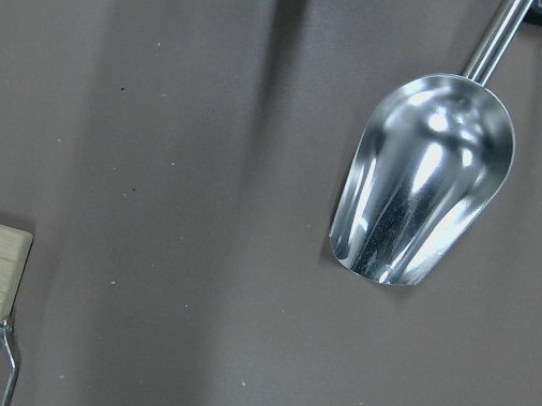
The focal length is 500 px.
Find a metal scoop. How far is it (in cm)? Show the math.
Pixel: (433, 159)
Edge pixels: (410, 81), (510, 166)
Size in pixels = √((510 - 410)² + (166 - 81)²) = 131 px
True size ≈ 8.6 cm
Depth = focal length · true size / size in pixels = 500 · 8.6 / 131 = 32.8 cm
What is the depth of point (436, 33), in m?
0.374
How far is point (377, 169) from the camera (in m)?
0.339
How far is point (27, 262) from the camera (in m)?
0.359
